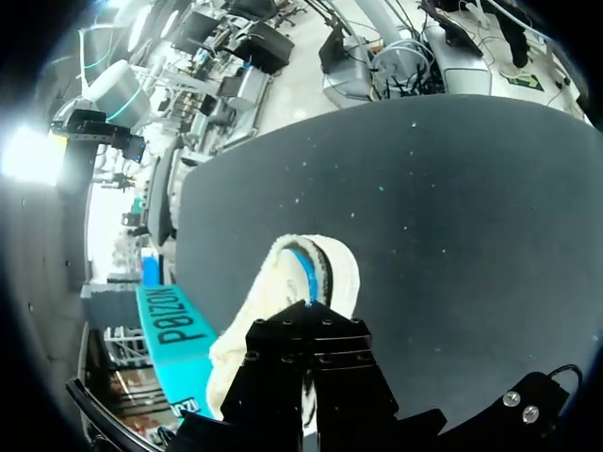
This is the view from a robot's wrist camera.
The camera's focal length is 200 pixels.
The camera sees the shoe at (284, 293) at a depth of 15 centimeters.
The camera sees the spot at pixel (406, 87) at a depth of 66 centimeters.
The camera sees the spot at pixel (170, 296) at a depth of 46 centimeters.
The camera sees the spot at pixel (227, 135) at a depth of 185 centimeters.
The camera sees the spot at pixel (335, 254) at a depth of 15 centimeters.
